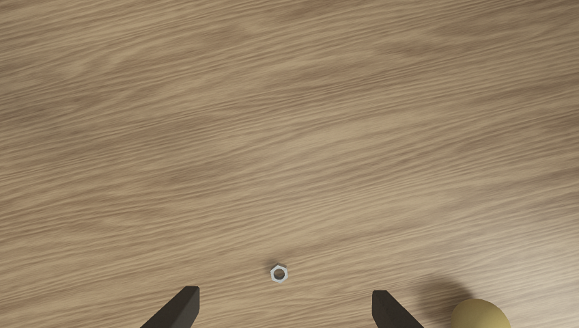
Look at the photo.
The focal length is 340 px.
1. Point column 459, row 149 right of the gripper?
Yes.
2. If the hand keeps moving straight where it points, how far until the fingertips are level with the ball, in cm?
8.1
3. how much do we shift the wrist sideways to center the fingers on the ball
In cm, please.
13.6 right
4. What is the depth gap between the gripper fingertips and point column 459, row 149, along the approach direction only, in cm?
11.2
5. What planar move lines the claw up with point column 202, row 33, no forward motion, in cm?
6.6 left, 16.1 up
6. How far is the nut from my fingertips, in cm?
11.5
